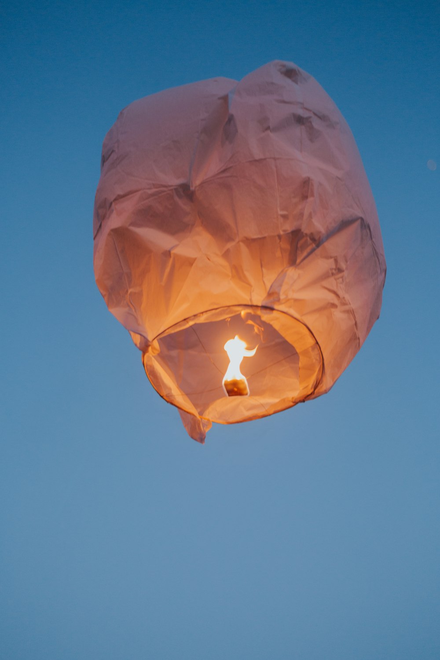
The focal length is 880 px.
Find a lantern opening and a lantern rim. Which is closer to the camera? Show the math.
Lantern opening: pixel (208, 362), depth ≈ 196.8 cm
Lantern rim: pixel (236, 309), depth ≈ 157.4 cm
Compare the depths: 157.4 < 196.8
Answer: lantern rim
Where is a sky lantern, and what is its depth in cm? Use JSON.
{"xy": [239, 243], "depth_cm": 152.8}
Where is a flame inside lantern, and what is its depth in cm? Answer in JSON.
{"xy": [233, 368], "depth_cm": 171.6}
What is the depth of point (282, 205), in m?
1.526
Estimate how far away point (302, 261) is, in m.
1.533
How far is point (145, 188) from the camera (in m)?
1.595
